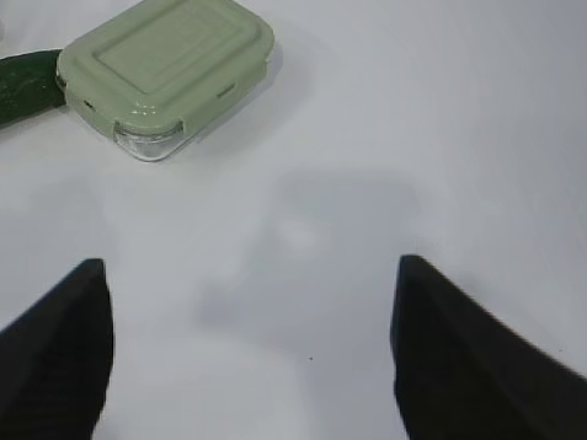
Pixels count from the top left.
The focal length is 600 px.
Point to the lunch box, then give the depth in millimeters. Answer in JSON.
Answer:
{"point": [167, 65], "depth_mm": 399}
